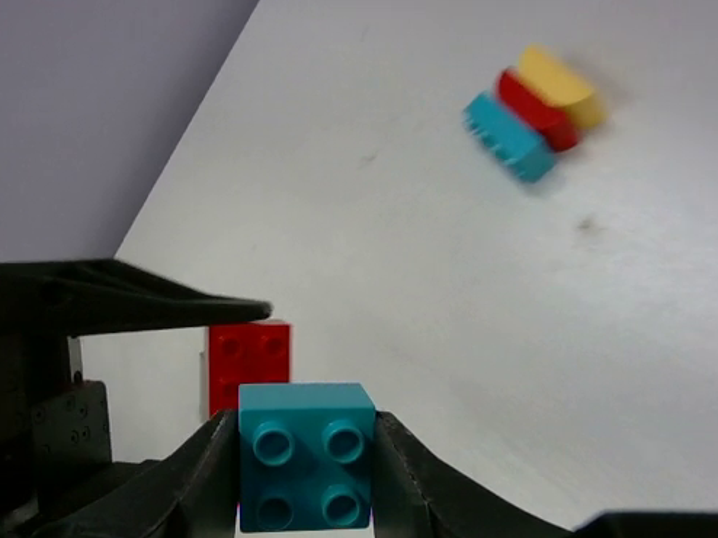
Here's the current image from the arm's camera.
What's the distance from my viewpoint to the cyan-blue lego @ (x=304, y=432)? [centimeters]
13.1 centimeters
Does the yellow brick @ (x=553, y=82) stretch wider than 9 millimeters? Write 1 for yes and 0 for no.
1
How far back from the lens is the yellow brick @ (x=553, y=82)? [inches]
13.7 inches
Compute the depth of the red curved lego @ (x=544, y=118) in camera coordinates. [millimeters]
347 millimeters
